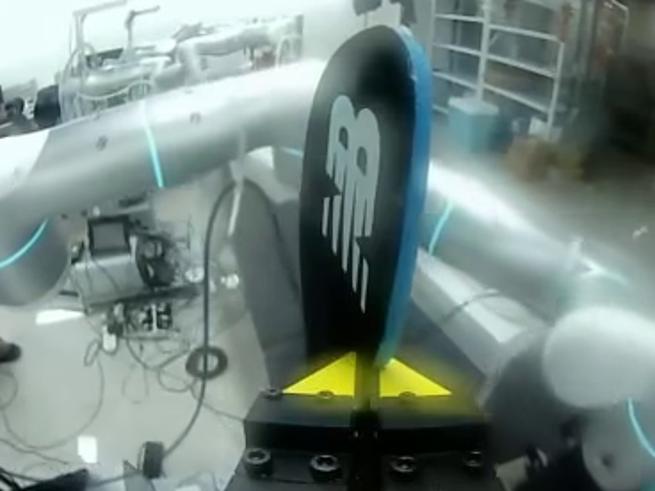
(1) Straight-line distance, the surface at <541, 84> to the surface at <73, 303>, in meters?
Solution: About 4.479 m.
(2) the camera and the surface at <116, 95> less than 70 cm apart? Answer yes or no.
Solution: No
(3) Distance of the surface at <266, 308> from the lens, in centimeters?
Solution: Looks like 89.4 cm.
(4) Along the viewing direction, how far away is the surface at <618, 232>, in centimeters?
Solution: 244.2 cm from the camera.
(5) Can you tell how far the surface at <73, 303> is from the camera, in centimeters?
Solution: I'd estimate 192.3 cm.
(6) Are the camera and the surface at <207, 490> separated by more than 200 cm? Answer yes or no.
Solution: No
